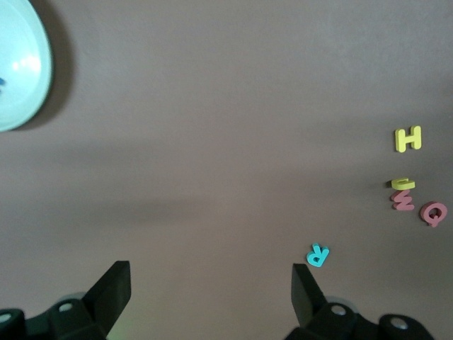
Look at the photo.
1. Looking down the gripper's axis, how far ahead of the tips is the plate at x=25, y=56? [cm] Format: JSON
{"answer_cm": 19.8}
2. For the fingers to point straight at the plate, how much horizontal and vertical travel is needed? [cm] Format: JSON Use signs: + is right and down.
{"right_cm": -24.8, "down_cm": -19.4}
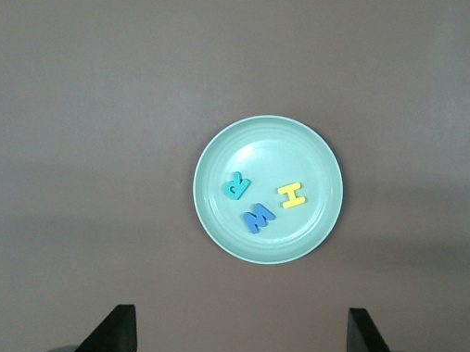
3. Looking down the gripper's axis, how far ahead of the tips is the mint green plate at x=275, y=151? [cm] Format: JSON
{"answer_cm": 33.5}
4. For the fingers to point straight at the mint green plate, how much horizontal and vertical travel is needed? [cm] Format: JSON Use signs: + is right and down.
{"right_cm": 2.4, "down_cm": -8.6}
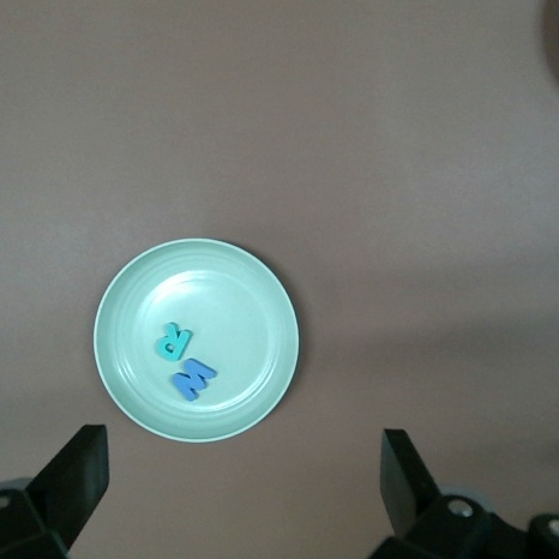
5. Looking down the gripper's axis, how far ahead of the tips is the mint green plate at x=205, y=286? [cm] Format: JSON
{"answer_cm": 30.8}
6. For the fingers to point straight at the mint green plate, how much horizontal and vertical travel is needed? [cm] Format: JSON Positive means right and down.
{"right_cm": -6.0, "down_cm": -2.5}
